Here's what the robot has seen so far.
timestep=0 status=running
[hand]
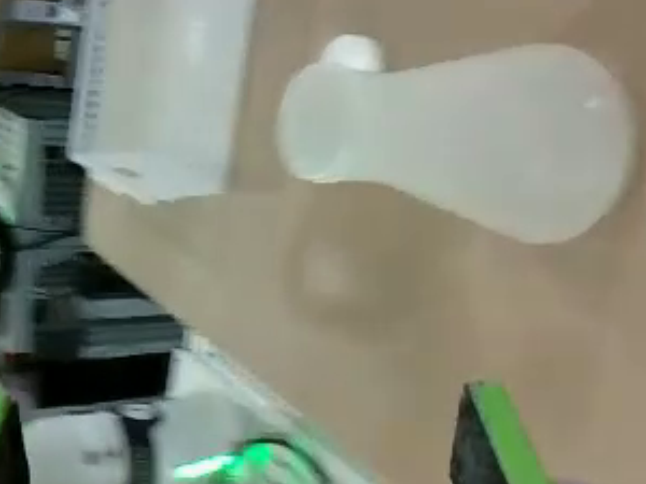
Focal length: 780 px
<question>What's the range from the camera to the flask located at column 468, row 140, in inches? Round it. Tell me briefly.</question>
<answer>13 inches.</answer>
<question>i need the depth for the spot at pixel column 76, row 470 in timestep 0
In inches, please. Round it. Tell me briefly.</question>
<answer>I'd estimate 31 inches.</answer>
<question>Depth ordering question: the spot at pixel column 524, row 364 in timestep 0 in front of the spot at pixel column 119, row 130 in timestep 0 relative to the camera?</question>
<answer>yes</answer>
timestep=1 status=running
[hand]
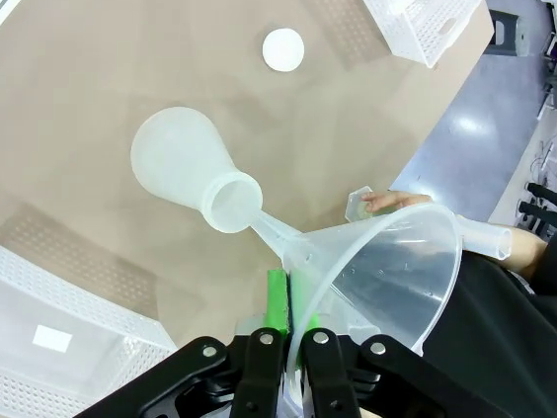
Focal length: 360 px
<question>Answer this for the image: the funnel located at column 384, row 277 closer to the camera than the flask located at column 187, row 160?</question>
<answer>yes</answer>
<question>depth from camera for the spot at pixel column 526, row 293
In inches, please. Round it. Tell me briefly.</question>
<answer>Around 18 inches.</answer>
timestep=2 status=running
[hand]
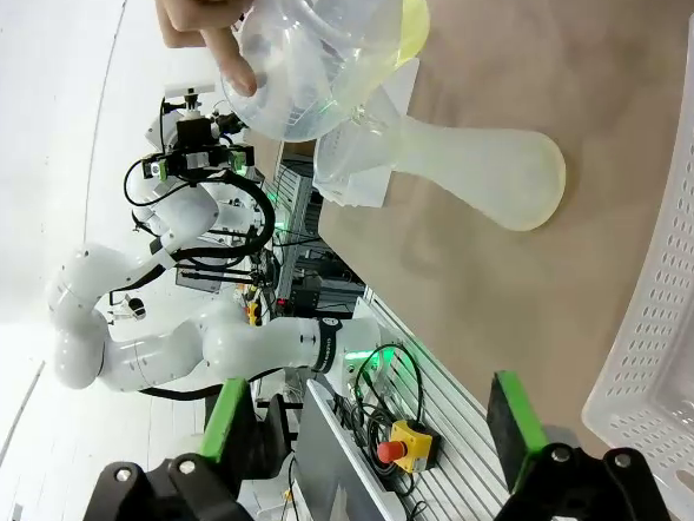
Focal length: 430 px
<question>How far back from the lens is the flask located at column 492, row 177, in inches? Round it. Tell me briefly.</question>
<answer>Around 14 inches.</answer>
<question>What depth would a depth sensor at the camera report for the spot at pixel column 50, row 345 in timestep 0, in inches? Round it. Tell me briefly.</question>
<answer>Its depth is about 78 inches.</answer>
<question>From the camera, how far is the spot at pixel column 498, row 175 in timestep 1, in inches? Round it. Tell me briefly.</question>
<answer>The spot at pixel column 498, row 175 in timestep 1 sits about 112 inches away.</answer>
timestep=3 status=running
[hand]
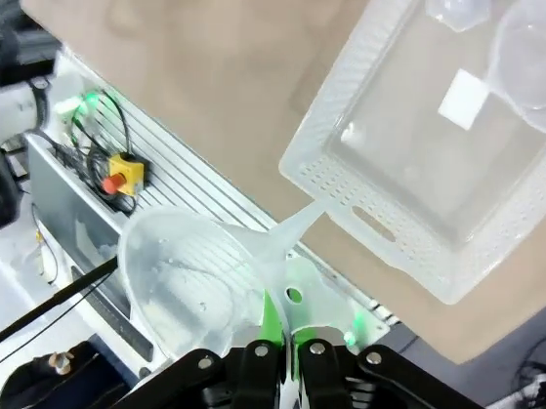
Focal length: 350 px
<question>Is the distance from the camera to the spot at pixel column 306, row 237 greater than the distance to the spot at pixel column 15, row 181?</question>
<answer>no</answer>
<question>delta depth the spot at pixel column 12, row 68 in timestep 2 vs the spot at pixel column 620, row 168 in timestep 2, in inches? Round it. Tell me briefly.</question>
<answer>Roughly 120 inches.</answer>
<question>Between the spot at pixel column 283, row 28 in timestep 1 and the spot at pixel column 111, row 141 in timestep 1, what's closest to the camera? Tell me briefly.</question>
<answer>That's the spot at pixel column 111, row 141 in timestep 1.</answer>
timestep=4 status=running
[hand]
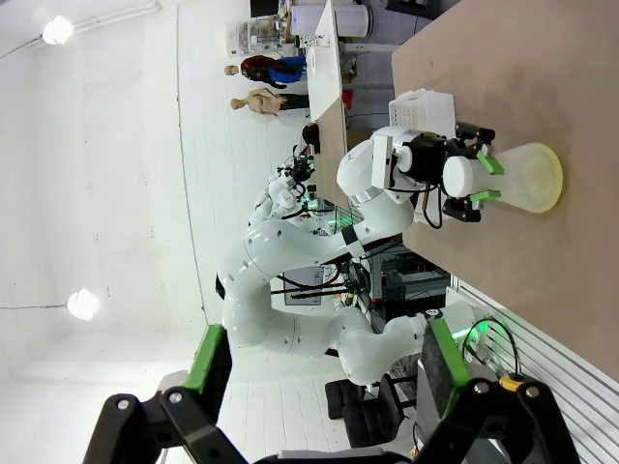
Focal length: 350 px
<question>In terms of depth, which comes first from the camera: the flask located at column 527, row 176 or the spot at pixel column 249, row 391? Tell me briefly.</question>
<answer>the flask located at column 527, row 176</answer>
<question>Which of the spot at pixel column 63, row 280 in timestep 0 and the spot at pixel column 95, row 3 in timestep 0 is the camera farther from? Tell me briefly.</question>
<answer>Farther: the spot at pixel column 63, row 280 in timestep 0</answer>
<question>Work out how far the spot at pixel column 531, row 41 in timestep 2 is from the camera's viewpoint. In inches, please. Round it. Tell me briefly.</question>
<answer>Looks like 17 inches.</answer>
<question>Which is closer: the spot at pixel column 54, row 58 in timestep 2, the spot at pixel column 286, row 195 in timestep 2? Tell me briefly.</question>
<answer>Looks like the spot at pixel column 286, row 195 in timestep 2.</answer>
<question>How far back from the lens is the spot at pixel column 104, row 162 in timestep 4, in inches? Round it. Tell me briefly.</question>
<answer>Somewhere near 170 inches.</answer>
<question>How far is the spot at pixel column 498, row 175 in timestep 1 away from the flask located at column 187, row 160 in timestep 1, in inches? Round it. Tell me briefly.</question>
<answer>That's roughly 130 inches.</answer>
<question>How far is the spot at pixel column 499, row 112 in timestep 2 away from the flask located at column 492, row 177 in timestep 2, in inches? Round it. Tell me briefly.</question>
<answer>roughly 7 inches</answer>
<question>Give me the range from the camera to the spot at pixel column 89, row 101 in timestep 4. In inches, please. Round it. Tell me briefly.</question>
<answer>Close to 160 inches.</answer>
